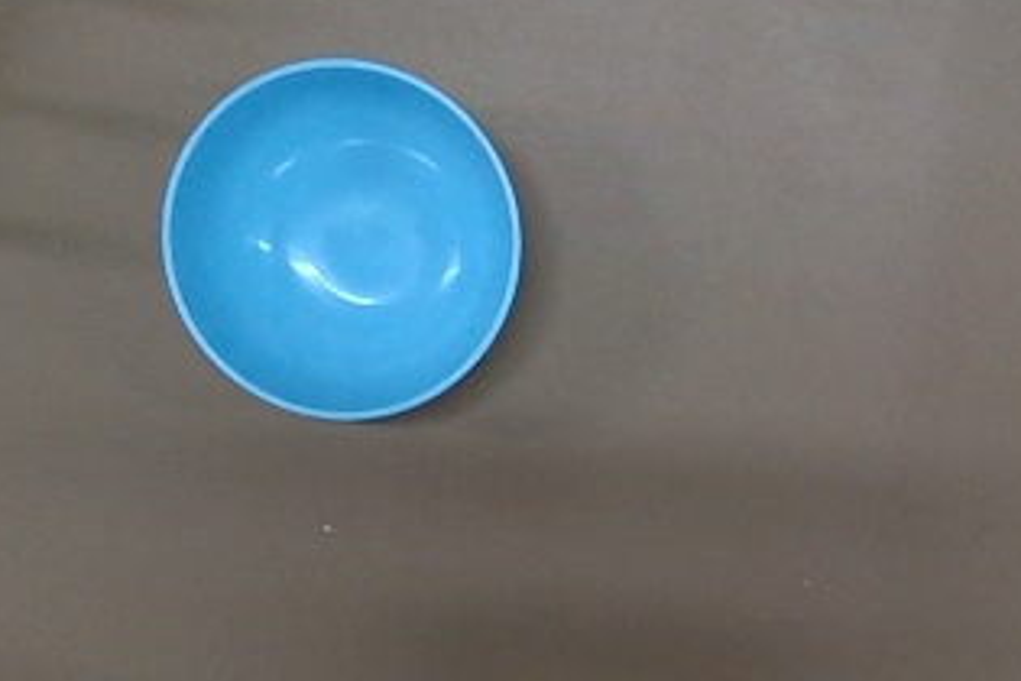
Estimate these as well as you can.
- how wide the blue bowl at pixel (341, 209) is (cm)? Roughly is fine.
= 13
